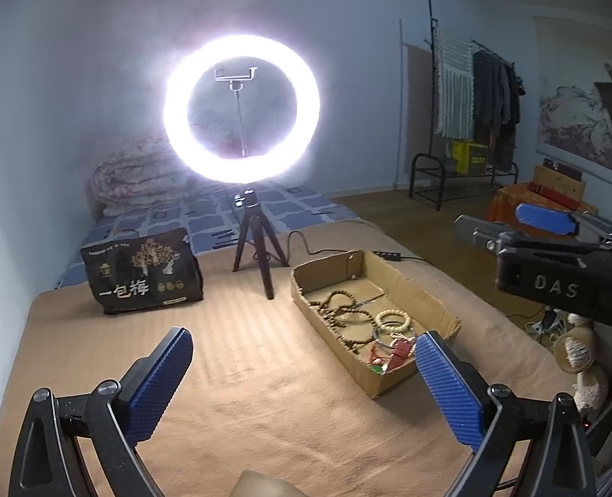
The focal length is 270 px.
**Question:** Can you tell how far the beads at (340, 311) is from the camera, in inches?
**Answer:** 17.4 inches

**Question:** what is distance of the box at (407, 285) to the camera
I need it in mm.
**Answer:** 448 millimeters

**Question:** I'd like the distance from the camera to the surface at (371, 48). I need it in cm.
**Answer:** 162.6 centimeters

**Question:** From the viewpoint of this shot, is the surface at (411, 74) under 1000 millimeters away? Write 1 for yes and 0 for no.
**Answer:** 0

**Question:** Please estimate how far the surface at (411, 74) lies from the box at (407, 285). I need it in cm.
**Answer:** 220.2 centimeters

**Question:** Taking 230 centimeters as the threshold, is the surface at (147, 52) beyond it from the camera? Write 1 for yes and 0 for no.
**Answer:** 0

